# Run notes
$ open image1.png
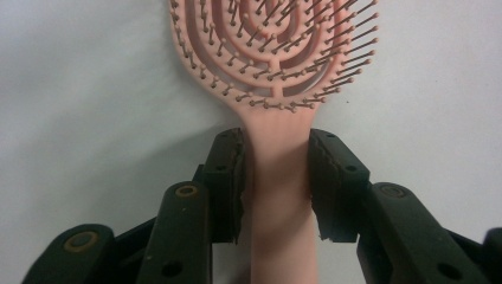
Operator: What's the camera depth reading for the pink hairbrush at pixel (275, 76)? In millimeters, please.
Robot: 88 mm
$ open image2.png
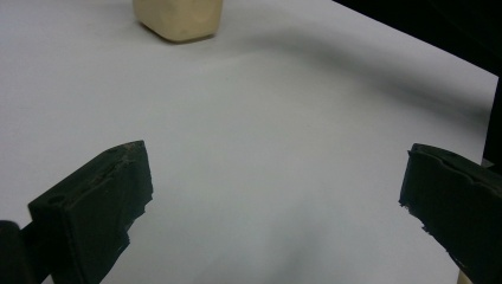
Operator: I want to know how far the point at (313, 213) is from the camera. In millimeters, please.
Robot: 167 mm
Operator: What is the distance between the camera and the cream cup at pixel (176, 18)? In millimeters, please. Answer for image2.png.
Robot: 264 mm
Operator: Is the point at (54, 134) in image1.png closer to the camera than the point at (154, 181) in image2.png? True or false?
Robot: true
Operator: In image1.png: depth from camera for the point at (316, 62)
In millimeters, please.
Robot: 90 mm
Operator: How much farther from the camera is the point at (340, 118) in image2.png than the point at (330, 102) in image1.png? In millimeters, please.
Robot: 141 mm
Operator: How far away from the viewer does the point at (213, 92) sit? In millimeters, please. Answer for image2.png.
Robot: 237 mm
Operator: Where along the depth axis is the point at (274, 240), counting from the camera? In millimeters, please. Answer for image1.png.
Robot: 88 mm
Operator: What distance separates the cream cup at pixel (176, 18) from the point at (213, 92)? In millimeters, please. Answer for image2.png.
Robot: 97 mm
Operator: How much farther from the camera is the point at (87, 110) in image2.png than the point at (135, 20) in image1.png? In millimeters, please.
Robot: 89 mm
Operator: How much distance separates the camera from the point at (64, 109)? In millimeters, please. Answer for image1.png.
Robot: 97 mm
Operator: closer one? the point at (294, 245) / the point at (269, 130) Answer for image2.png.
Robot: the point at (294, 245)
